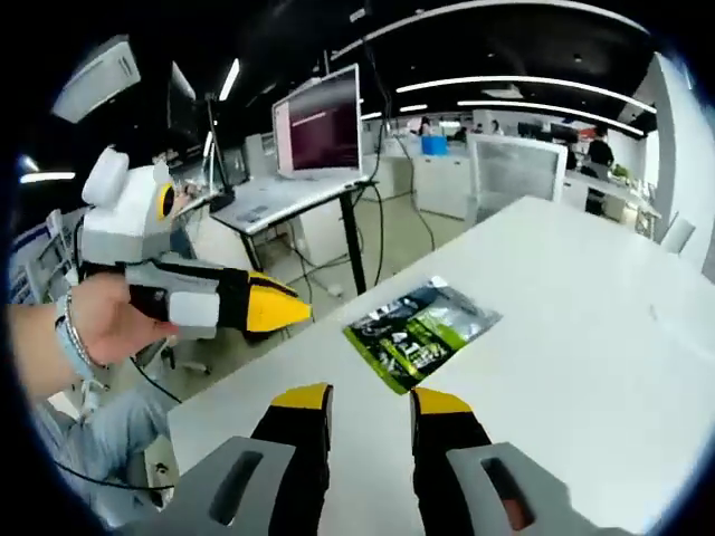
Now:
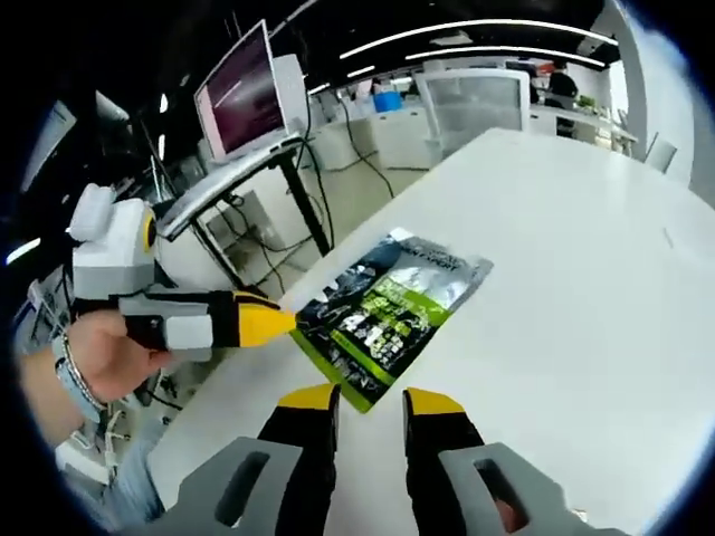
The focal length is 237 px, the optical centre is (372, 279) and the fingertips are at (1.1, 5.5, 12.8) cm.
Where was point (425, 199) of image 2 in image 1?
[460, 255]
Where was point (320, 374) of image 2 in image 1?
[368, 368]
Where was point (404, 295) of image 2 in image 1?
[437, 326]
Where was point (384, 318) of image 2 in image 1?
[421, 339]
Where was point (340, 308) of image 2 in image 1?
[386, 326]
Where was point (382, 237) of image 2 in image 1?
[425, 282]
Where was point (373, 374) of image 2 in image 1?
[409, 372]
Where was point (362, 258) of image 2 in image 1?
[409, 294]
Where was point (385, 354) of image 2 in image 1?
[419, 361]
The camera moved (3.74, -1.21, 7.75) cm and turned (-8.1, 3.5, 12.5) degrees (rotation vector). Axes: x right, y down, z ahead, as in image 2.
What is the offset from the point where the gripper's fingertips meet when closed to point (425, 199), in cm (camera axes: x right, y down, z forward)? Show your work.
Match in image 1: (460, 255)
Lens distortion: too large to triangulate
Depth by eye ~ 31.2 cm
Right of the camera ~ 7.3 cm
Down from the camera ~ -11.3 cm
From the fingertips = (right, down, depth) - fingertips = (7.3, -11.3, 31.2) - (1.1, 5.5, 12.8) = (6.2, -16.8, 18.4) cm
Would closing now pinch that exact spot? no
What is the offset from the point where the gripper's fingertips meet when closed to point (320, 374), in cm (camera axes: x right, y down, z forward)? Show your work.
Match in image 1: (368, 368)
Lens distortion: too large to triangulate
Depth by eye ~ 16.1 cm
Right of the camera ~ -3.9 cm
Down from the camera ~ 7.0 cm
From the fingertips = (right, down, depth) - fingertips = (-3.9, 7.0, 16.1) - (1.1, 5.5, 12.8) = (-5.0, 1.5, 3.3) cm
Would closing now pinch that exact spot? no
